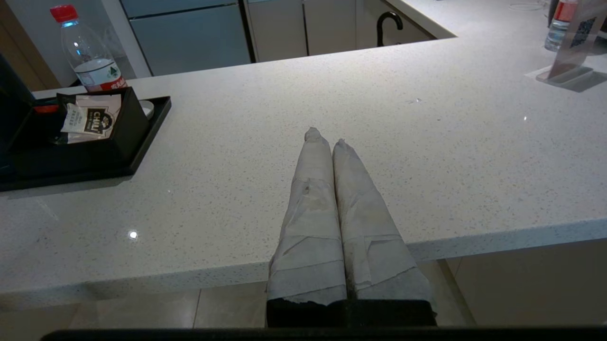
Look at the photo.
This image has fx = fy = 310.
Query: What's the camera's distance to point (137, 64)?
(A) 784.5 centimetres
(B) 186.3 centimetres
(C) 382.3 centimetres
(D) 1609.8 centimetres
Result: B
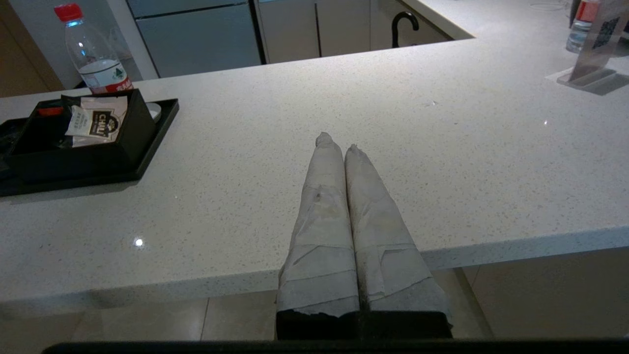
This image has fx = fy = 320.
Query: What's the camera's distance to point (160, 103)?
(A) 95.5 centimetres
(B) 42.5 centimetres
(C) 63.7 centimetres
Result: C
